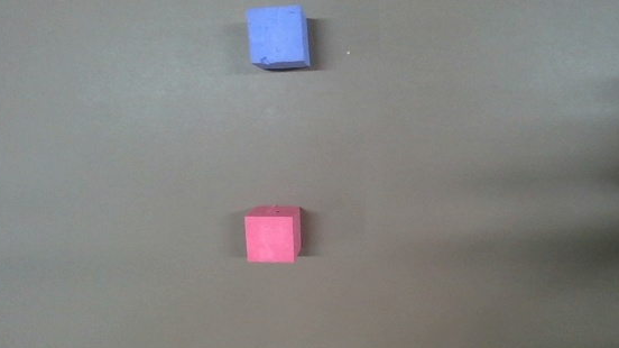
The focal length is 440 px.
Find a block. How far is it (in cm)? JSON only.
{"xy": [276, 27], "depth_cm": 48.2}
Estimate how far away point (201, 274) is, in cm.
61.5
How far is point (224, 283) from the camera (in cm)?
61.7
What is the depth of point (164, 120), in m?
0.568
